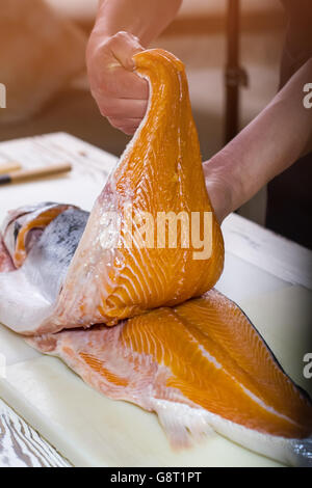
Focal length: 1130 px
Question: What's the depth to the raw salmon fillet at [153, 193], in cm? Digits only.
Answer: 112.2

